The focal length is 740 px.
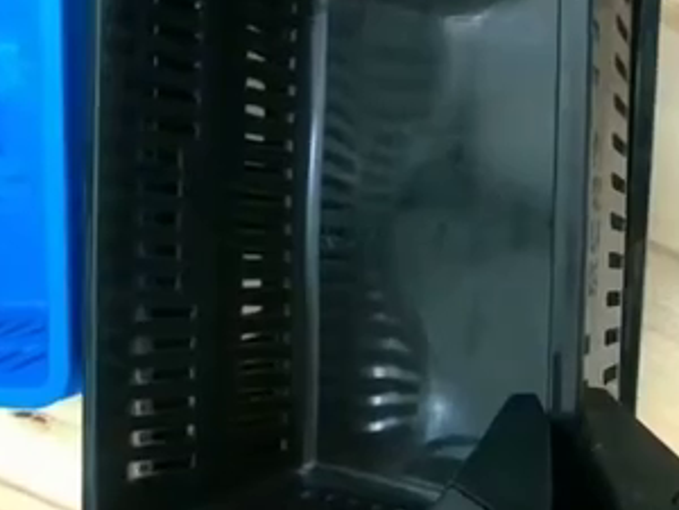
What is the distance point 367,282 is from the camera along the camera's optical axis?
0.204 meters

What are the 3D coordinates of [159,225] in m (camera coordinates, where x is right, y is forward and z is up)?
(-0.040, 0.179, 0.006)

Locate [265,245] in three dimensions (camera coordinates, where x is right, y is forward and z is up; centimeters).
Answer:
(-1.9, 20.4, 0.2)

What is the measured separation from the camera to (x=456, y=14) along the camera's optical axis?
7.61 inches

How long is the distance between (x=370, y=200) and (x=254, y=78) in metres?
0.044

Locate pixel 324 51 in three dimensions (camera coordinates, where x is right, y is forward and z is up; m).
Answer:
(-0.003, 0.214, 0.057)

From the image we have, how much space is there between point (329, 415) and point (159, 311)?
56mm

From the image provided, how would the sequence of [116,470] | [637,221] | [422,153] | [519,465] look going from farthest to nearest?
[422,153], [116,470], [637,221], [519,465]

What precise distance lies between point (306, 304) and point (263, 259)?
18mm

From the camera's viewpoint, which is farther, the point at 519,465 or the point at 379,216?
the point at 379,216

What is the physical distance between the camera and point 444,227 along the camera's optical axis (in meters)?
0.193

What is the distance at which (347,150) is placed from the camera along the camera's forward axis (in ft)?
0.686

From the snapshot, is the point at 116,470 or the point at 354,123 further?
the point at 354,123

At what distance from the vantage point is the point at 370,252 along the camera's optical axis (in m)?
0.204

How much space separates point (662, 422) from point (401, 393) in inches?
3.26

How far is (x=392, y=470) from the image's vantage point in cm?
19.3

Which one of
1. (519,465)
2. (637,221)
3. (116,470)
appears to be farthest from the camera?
(116,470)

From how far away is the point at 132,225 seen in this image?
0.570ft

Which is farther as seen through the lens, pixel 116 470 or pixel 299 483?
pixel 299 483

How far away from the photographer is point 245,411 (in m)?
0.196

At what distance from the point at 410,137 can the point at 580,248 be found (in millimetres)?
107

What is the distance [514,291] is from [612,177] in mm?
71

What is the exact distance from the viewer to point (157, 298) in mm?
178
